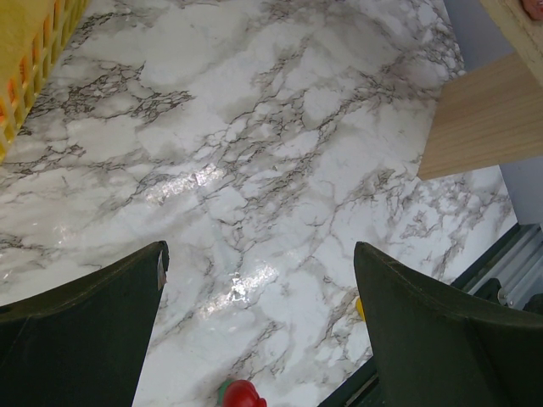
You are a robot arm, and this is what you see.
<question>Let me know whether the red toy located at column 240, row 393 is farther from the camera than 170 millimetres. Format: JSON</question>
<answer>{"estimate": true}</answer>
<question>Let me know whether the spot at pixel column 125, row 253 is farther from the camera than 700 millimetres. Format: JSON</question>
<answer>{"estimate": false}</answer>
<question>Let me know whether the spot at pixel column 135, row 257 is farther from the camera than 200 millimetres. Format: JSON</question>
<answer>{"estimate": false}</answer>
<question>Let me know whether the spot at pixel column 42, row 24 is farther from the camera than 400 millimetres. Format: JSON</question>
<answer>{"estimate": false}</answer>
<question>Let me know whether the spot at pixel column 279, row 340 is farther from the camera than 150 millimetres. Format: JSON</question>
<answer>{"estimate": true}</answer>
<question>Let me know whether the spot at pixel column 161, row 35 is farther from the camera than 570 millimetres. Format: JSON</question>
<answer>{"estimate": false}</answer>
